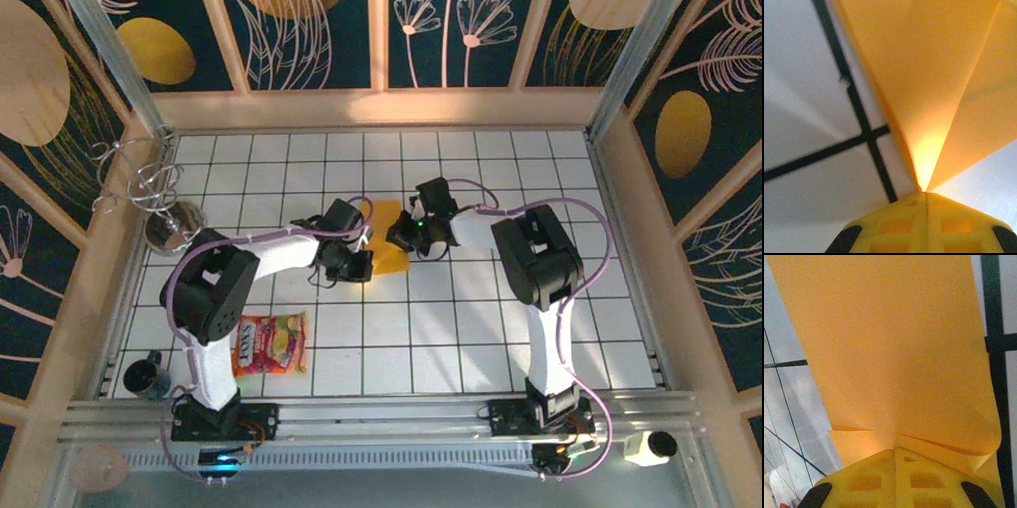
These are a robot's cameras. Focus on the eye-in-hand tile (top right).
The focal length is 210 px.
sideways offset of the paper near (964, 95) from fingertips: 2 centimeters right
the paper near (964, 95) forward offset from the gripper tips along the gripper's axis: 2 centimeters
